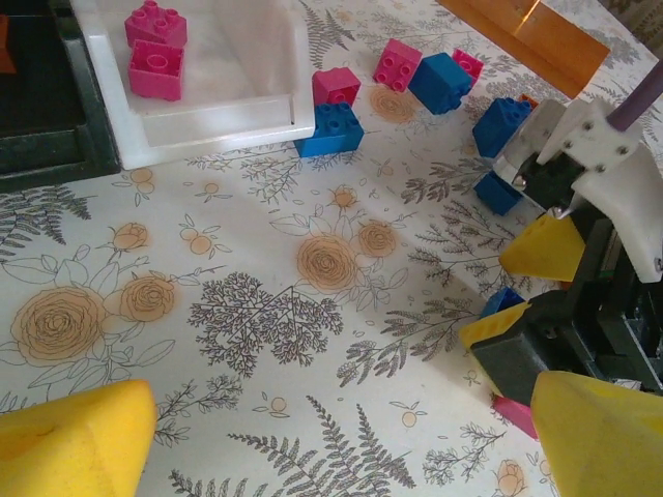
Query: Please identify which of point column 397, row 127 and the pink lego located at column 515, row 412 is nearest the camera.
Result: pink lego located at column 515, row 412
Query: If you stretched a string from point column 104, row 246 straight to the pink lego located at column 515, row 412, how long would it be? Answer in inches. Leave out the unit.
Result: 10.0
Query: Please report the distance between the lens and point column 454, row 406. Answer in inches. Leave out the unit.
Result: 9.2
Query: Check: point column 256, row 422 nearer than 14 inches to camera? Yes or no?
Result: Yes.
